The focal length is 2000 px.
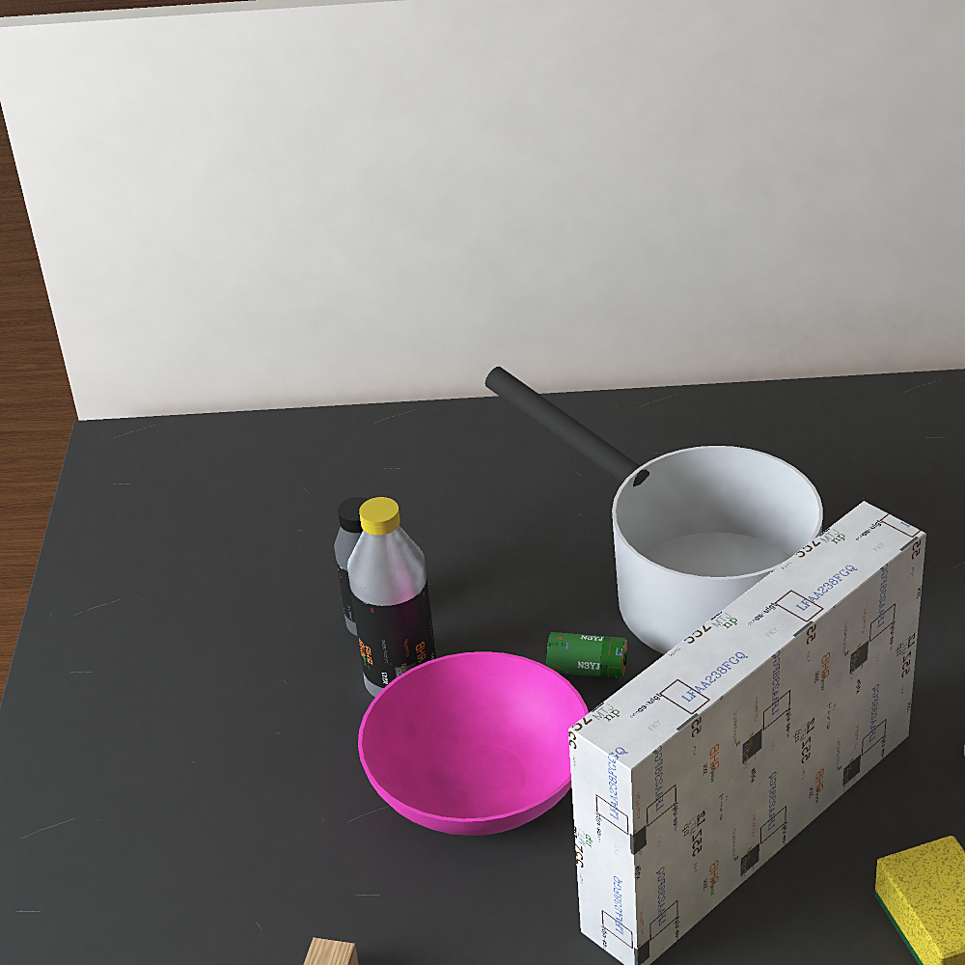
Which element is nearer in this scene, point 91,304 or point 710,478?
point 710,478

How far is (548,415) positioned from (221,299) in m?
0.388

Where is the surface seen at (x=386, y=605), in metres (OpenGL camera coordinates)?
(-0.074, -0.095, -1.547)

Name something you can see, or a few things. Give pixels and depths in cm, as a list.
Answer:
- box (744, 733): 134.9 cm
- pot (686, 521): 173.4 cm

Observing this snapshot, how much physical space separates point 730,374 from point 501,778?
0.599 m

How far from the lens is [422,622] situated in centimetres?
157.5

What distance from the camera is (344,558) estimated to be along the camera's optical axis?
5.333ft

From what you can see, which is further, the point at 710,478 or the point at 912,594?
the point at 710,478

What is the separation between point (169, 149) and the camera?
1.818 metres

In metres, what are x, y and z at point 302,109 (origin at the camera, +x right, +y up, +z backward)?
(-0.161, 0.334, -1.793)

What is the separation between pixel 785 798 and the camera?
143.6 cm

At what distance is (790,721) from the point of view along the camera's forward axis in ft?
4.561

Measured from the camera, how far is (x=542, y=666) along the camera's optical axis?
1.556 m

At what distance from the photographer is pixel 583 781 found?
1312 millimetres

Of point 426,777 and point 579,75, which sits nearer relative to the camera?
point 426,777

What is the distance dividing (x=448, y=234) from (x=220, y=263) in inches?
8.58

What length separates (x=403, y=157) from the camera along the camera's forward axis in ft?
5.985

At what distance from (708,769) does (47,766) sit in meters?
0.556
